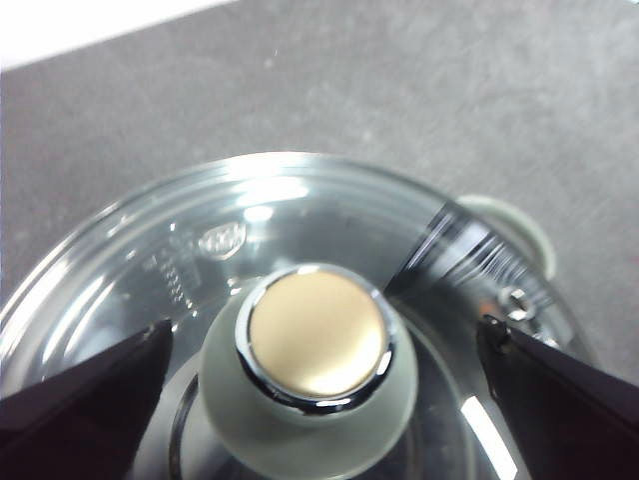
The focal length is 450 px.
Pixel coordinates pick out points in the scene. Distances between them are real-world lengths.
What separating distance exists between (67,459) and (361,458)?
8.4 cm

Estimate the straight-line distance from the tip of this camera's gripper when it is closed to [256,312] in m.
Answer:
0.02

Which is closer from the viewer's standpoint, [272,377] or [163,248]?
[272,377]

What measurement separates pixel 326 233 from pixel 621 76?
1.759ft

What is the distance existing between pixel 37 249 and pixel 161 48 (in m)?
0.28

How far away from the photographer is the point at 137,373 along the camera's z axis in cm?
10.8

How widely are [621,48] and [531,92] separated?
7.65 inches

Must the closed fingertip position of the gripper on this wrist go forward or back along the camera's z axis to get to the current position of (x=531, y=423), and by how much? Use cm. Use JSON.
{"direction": "back", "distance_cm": 2.7}

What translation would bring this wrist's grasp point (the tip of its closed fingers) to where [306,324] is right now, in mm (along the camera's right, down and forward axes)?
(-6, -1, 6)

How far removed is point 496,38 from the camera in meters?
0.60

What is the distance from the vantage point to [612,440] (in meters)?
0.08

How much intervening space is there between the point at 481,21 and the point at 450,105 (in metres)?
0.20

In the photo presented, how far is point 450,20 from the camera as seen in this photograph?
62.2cm

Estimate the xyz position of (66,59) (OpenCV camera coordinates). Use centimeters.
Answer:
(-27.9, -19.4, 48.8)

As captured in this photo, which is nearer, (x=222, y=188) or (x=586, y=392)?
(x=586, y=392)

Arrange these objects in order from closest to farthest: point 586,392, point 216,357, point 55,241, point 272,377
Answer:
point 586,392, point 272,377, point 216,357, point 55,241

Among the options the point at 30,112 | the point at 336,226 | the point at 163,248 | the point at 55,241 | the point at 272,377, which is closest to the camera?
the point at 272,377

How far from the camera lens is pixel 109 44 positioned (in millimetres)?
509

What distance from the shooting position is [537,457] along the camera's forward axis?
0.342 ft

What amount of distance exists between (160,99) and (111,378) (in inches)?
16.74

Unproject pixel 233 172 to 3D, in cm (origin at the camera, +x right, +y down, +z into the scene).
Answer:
(-4.9, -3.6, 23.9)

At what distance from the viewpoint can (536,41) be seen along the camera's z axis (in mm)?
607

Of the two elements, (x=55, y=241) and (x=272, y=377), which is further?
(x=55, y=241)

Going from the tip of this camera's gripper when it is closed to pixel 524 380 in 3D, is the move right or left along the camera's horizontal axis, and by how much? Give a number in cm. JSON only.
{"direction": "right", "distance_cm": 4.7}

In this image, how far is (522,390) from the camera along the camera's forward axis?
0.11 meters

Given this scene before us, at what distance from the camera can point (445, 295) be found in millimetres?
236

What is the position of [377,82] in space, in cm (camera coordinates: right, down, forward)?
(5.9, -18.2, 52.3)
